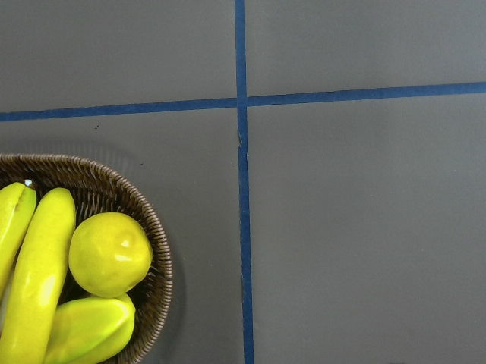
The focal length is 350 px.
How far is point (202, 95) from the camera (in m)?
0.367
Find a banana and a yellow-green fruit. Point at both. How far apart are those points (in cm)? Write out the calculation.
Banana: pixel (39, 280), depth ≈ 29.5 cm
Yellow-green fruit: pixel (87, 326), depth ≈ 31.2 cm
Difference in the image plane ≈ 5.6 cm
Depth difference = 31.2 − 29.5 = 1.7 cm
Distance = √(difference in the image plane² + depth difference²) = √(5.6² + 1.7²) = 5.9 cm
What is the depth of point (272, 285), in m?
0.361
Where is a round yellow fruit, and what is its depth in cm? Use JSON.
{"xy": [110, 255], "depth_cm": 30.3}
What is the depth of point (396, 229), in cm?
34.6
